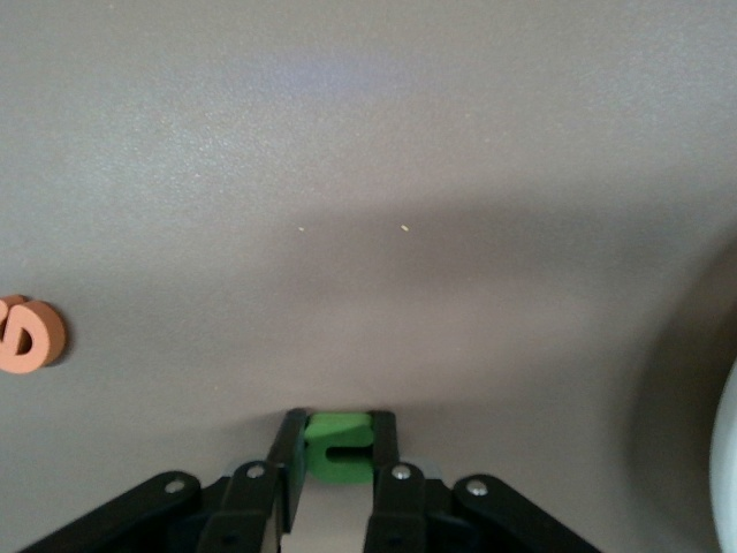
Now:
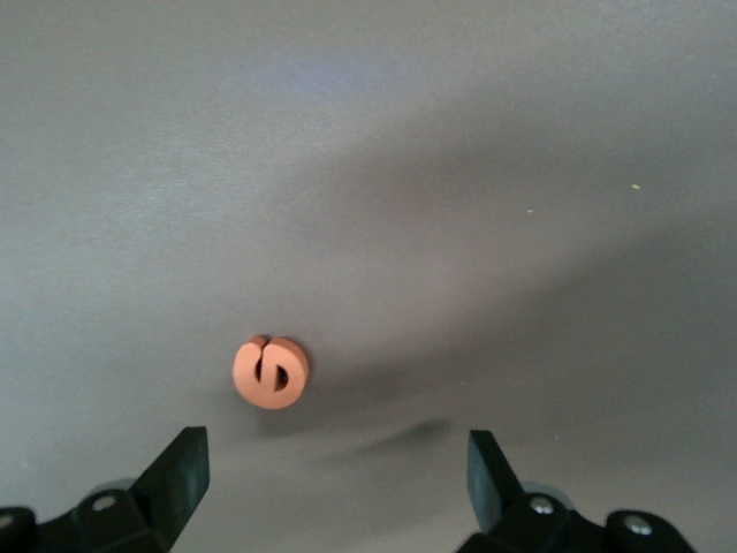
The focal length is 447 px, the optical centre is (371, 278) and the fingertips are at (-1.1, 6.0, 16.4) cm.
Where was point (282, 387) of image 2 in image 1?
[25, 352]
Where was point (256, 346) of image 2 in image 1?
[4, 304]
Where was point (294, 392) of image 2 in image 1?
[36, 359]
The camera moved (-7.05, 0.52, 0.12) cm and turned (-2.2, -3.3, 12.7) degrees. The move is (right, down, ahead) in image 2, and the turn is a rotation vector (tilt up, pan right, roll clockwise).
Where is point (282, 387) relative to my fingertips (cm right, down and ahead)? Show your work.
Match in image 1: (25, 352)
Lens distortion: small
Corrected for the turn = (25, 352) rotated by (2.2, 3.3, -12.7) degrees = (88, 400)
Disparity in x = 88 − 282 = -194 px
Pixels from centre = 88 − 371 = -283 px
Depth = (focal length × move right − pixels from centre × move ahead) / disparity = (447 × (-7.05) − (-283) × 0.12) / (-194) = (-3151.35 − (-33.96)) / (-194) = -3117.39 / (-194) = 16.1 cm
Right of the camera = (x − centre x) × depth / focal length = (282 − 371) × 16.1 / 447 = -3.2 cm
Down from the camera = (y − centre y) × depth / focal length = (387 − 278) × 16.1 / 447 = 3.9 cm
From the fingertips = (right, down, depth) − fingertips = (-3.2, 3.9, 16.1) − (-1.1, 6.0, 16.4) = (-2.1, -2.1, -0.3) cm
Between the fingers? no
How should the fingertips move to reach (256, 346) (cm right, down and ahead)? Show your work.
Match in image 1: (4, 304)
Lens distortion: small
Corrected for the turn = (4, 304) rotated by (2.2, 3.3, -12.7) degrees = (59, 360)
Disparity in x = 59 − 256 = -197 px
Pixels from centre = 59 − 371 = -312 px
Depth = (focal length × move right − pixels from centre × move ahead) / disparity = (447 × (-7.05) − (-312) × 0.12) / (-197) = (-3151.35 − (-37.44)) / (-197) = -3113.91 / (-197) = 15.8 cm
Right of the camera = (x − centre x) × depth / focal length = (256 − 371) × 15.8 / 447 = -4.1 cm
Down from the camera = (y − centre y) × depth / focal length = (346 − 278) × 15.8 / 447 = 2.4 cm
From the fingertips = (right, down, depth) − fingertips = (-4.1, 2.4, 15.8) − (-1.1, 6.0, 16.4) = (-3.0, -3.6, -0.6) cm
Between the fingers? no
